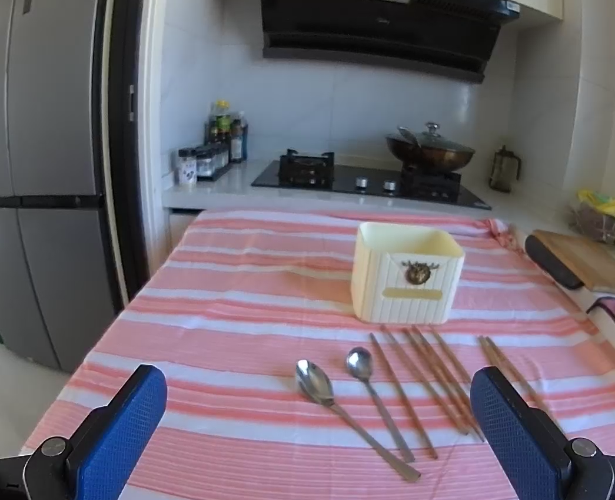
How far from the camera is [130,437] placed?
82mm

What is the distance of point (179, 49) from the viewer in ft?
3.112

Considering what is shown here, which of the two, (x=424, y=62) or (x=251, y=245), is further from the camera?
(x=424, y=62)

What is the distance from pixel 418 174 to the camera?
46.30 inches

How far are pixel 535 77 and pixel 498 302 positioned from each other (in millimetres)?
1065

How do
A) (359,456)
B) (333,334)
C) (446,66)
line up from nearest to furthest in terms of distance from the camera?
1. (359,456)
2. (333,334)
3. (446,66)

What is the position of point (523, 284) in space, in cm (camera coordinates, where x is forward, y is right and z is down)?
(70.1, 47.7, 7.1)

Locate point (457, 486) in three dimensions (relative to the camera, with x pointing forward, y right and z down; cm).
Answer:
(28.8, 15.1, 23.7)

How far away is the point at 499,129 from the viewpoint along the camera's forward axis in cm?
138.4

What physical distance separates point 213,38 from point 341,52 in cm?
50.1

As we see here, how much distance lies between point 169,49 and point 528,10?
1.191 meters

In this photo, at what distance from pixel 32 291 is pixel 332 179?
122.4 cm

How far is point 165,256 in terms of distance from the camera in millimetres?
1049

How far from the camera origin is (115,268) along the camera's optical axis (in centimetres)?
103.6

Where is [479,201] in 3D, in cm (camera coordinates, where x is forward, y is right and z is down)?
(110.0, 56.5, -16.4)

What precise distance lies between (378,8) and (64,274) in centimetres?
144.1

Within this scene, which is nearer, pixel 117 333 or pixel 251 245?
pixel 117 333

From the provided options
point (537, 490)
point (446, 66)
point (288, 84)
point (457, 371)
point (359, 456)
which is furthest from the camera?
point (288, 84)

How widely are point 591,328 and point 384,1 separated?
1.187 m

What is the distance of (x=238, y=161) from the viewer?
4.599 ft

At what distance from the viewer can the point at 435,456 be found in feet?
1.075

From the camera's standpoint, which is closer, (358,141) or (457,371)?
(457,371)

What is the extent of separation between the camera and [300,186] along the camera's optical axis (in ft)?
3.602
